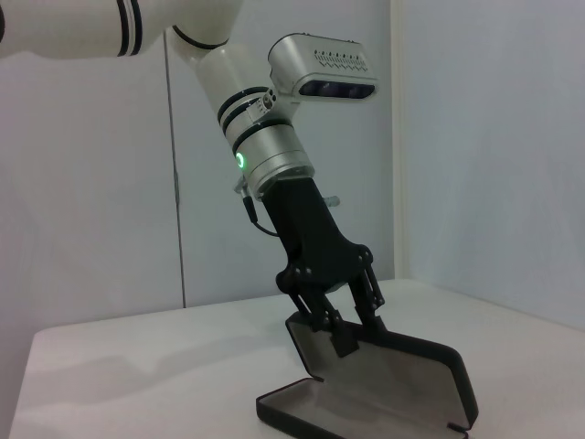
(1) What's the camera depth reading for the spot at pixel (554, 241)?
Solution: 66.0 cm
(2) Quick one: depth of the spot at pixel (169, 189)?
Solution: 77.4 cm
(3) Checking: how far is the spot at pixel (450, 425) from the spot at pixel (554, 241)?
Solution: 35.0 cm
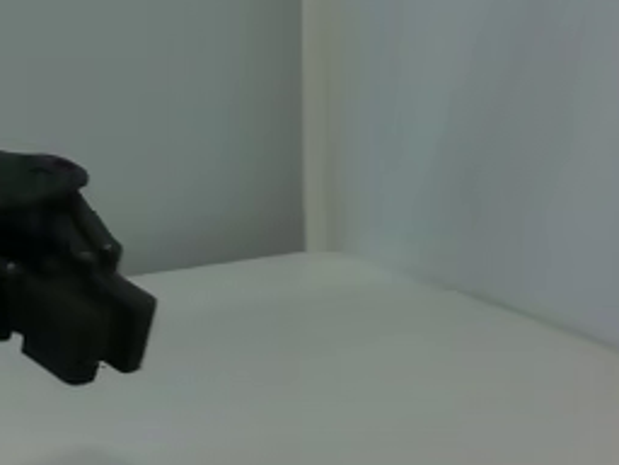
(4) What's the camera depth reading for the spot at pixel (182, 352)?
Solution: 75.8 cm
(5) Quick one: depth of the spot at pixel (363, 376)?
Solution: 72.0 cm
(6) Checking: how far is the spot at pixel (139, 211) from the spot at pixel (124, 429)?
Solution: 27.8 cm
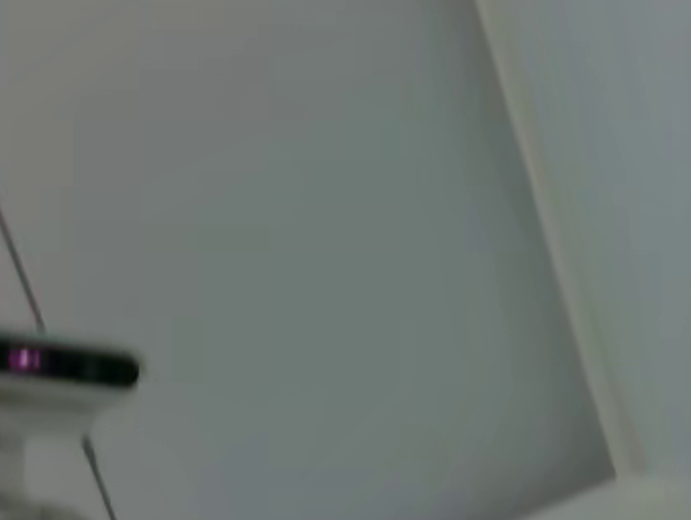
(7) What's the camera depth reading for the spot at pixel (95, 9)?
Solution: 78.7 cm
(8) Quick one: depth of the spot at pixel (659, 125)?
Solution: 77.7 cm
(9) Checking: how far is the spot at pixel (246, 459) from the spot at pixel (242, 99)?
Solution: 24.1 cm
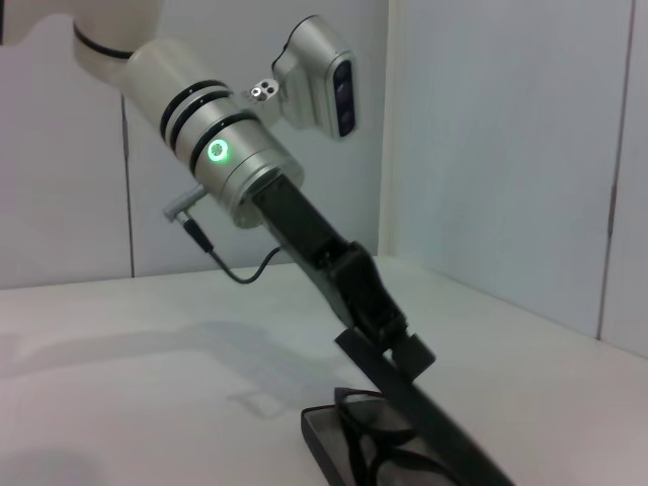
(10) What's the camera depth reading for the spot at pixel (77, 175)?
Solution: 72.6 cm
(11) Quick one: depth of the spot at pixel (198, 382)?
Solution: 51.5 cm
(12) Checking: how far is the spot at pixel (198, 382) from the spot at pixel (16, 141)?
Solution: 37.2 cm
